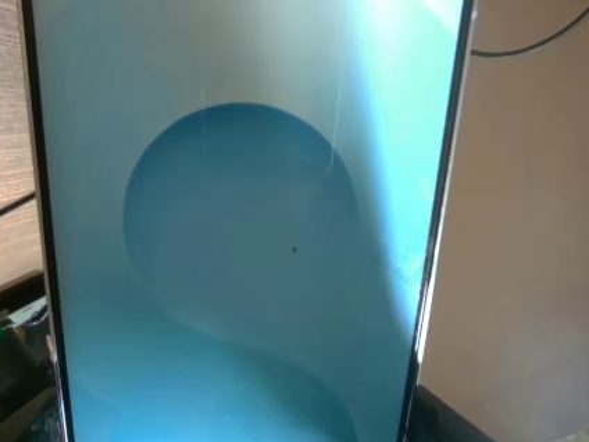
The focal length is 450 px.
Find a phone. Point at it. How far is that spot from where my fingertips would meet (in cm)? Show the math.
Where the fingertips would meet: at (229, 411), depth ≈ 9.5 cm
Phone: at (243, 120), depth ≈ 7.1 cm
Forward = object depth − fingertip depth = 7.1 − 9.5 = -2.4 cm
Right of the fingertips ≈ 0.2 cm
Down from the fingertips ≈ -5.4 cm
Total distance = √(forward² + right² + down²) = √((-2.4)² + 0.2² + (-5.4)²) = 5.9 cm
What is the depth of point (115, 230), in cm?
7.8
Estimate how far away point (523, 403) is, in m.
0.835
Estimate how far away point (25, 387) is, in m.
0.453
